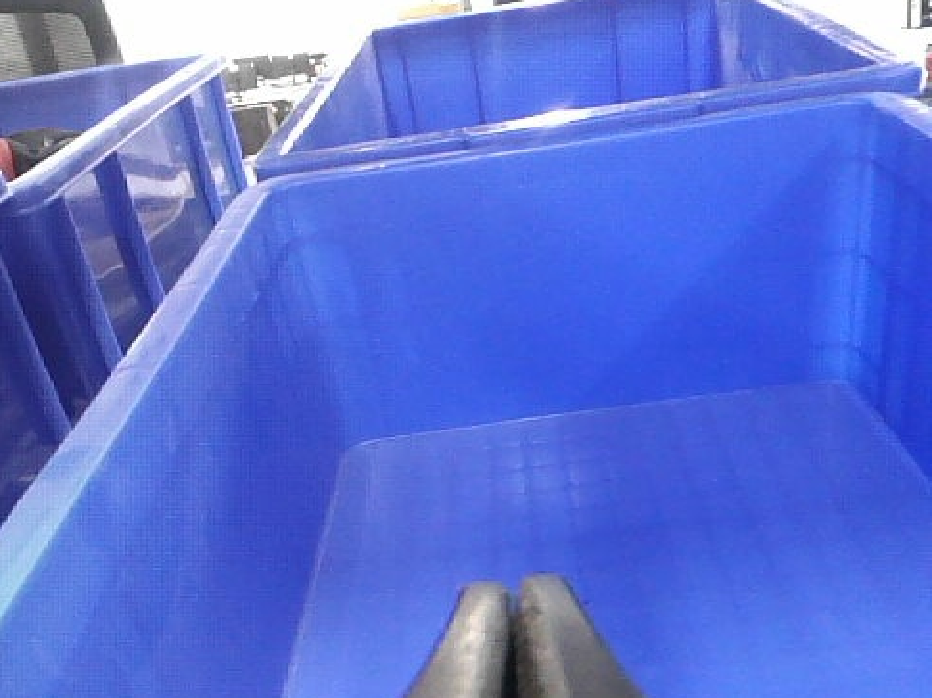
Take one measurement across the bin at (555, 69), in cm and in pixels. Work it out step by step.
Physical span ≈ 36.9 cm
Opposite edges: (301, 102), (849, 31)
Span in the image = sqrt((849 - 301)^2 + (102 - 31)^2) = 553 px
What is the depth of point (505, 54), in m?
0.90
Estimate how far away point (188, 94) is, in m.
0.78
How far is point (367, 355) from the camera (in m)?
0.53
